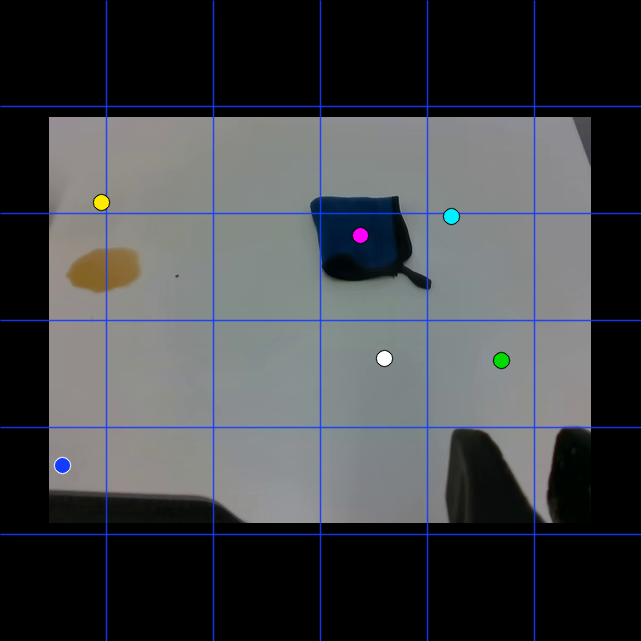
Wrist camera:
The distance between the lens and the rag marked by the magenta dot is 60.5 centimetres.
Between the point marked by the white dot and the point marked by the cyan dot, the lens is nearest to the point marked by the white dot.
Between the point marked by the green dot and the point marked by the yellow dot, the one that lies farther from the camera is the point marked by the yellow dot.
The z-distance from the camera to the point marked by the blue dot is 48.0 centimetres.
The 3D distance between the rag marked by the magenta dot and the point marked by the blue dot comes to 39.1 centimetres.
